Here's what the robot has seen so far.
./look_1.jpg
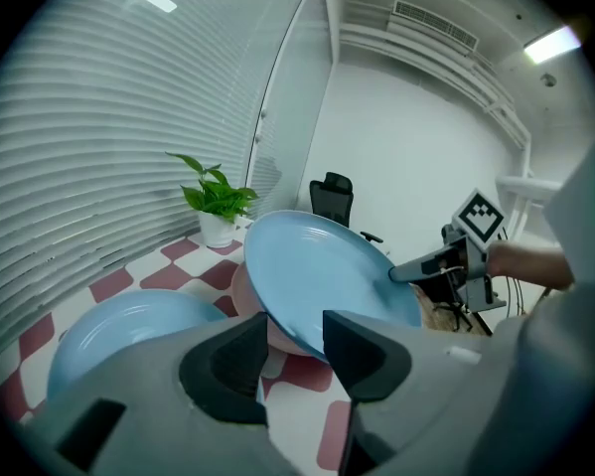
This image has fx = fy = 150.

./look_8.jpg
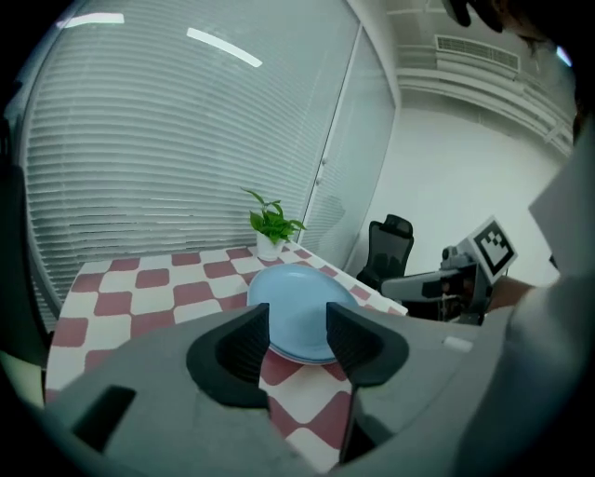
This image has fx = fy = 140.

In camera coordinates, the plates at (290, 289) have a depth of 13.3 inches.
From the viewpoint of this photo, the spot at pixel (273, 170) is 20.7 inches away.
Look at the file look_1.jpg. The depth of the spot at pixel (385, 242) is 72.9 inches.
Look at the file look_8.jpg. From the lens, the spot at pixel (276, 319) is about 10.0 inches away.
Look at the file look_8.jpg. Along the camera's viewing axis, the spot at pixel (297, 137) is 20.7 inches out.
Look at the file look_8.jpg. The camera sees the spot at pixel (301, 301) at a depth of 12.5 inches.
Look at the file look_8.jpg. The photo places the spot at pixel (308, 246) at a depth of 35.7 inches.
